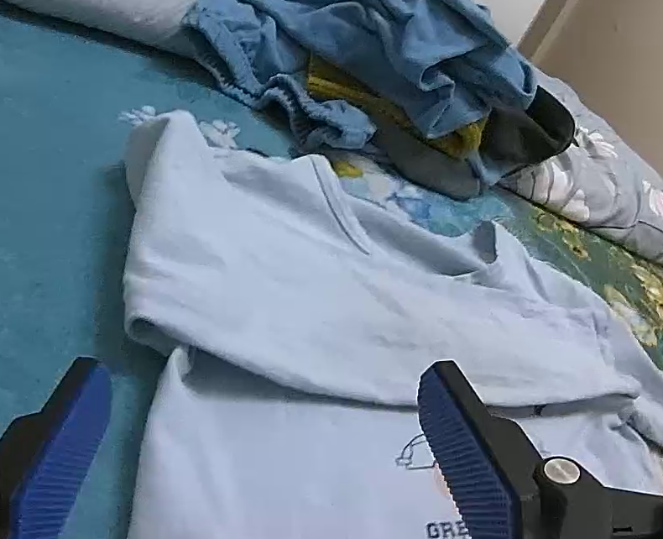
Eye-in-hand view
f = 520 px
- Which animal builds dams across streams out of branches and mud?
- Beavers build dams like that.
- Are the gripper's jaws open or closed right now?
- The gripper is open.
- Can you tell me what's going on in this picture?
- A gripper is reaching over a pale top that is partly folded over on a bed-like surface with a teal and floral cover, with a heap of other fabric behind it.
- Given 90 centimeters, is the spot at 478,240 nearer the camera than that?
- yep
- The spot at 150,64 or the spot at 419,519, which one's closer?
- From the camera's viewpoint, the closer of the spot at 419,519 and the spot at 150,64 is the spot at 419,519.
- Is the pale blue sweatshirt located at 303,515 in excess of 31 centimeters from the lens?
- nope
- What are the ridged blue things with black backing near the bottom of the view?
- They are the gripper's two fingers.
